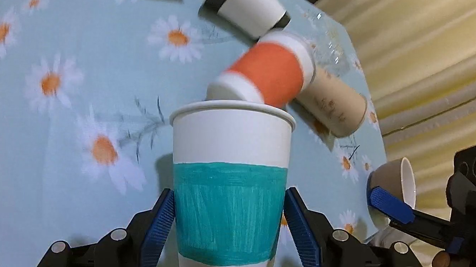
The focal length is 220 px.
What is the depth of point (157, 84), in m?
0.183
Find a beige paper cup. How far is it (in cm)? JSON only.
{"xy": [334, 102], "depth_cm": 23.5}
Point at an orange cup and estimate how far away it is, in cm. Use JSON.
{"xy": [278, 67], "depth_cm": 17.4}
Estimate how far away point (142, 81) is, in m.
0.176
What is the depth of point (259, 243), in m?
0.094
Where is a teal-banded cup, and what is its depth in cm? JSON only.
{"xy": [231, 147], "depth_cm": 9.5}
